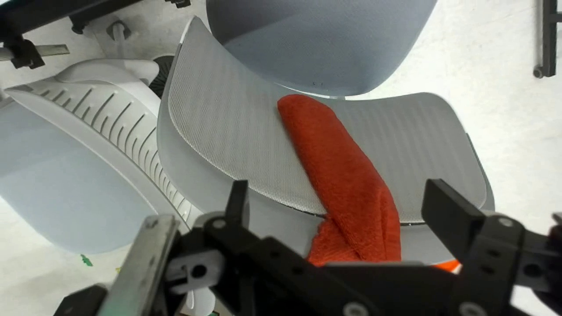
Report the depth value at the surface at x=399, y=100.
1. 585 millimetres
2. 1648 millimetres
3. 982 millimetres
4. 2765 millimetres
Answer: 1
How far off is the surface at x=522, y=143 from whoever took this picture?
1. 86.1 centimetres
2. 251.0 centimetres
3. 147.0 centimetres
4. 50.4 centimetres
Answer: 3
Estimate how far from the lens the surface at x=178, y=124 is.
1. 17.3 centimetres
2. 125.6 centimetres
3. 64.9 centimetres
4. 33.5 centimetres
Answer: 4
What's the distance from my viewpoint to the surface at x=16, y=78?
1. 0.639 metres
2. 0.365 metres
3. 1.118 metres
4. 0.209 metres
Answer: 3
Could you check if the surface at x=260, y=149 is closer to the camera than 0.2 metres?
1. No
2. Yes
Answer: 1
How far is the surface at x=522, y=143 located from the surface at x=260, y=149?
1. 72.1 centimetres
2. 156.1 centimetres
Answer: 2
